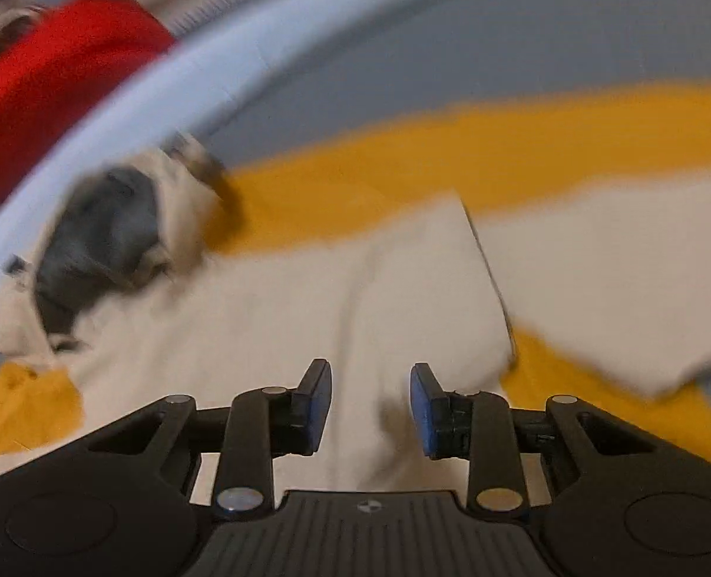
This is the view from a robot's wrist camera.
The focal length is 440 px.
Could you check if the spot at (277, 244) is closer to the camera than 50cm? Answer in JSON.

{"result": true}

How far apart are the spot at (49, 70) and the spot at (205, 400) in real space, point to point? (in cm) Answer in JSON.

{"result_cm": 57.4}

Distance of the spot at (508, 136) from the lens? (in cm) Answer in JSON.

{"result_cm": 31.1}

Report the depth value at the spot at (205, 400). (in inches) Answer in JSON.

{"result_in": 11.1}

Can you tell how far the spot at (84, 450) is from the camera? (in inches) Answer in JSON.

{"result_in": 2.6}

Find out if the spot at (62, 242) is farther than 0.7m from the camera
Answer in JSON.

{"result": false}

